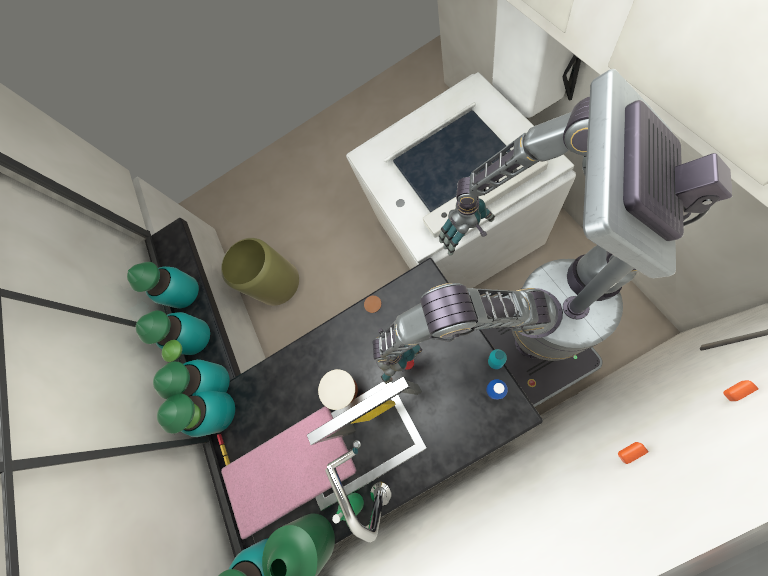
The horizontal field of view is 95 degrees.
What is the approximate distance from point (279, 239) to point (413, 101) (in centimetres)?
181.1

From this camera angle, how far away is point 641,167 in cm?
51.8

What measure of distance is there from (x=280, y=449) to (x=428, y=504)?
71.6 centimetres

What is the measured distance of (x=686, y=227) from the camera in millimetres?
1739

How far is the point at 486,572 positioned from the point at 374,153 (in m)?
1.986

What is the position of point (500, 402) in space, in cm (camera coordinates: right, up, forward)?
(49.9, -49.0, 149.7)

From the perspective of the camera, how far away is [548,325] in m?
1.190

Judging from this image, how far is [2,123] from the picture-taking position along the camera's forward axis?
5.603 feet

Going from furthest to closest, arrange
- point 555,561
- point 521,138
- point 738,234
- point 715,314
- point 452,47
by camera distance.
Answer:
1. point 452,47
2. point 715,314
3. point 738,234
4. point 521,138
5. point 555,561

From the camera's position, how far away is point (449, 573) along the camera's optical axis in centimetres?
75.0

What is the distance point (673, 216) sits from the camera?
55.3 centimetres

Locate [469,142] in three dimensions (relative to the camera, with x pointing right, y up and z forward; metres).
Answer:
(0.473, 0.805, 1.933)

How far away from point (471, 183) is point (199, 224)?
2.759 m

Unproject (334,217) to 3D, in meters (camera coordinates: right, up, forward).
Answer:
(-0.441, 0.627, 3.112)

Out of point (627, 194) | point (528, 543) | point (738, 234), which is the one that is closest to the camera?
point (627, 194)

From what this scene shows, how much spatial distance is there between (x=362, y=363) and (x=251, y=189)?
2509mm

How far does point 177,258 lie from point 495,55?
7.214 feet

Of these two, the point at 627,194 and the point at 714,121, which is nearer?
the point at 627,194

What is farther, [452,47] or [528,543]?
[452,47]

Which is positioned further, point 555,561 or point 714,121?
point 714,121

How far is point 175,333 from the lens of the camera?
1758mm

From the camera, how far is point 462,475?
69.94 inches

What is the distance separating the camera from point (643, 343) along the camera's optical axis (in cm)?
225.4
